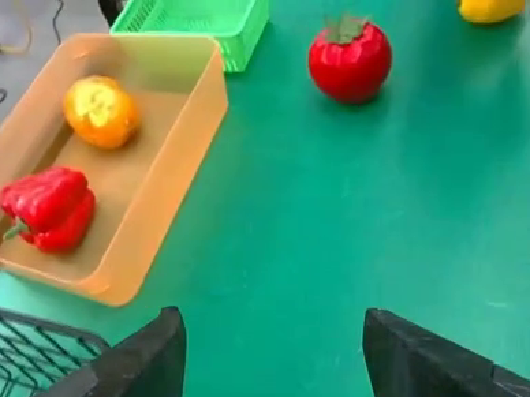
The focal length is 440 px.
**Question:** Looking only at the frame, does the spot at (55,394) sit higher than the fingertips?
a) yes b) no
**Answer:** b)

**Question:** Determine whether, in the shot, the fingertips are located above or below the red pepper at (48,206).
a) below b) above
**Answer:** a)

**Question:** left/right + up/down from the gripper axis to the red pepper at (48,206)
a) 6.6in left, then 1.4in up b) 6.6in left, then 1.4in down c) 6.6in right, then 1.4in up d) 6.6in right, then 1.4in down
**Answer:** b)

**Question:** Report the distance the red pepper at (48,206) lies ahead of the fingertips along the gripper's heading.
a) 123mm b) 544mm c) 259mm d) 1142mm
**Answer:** c)

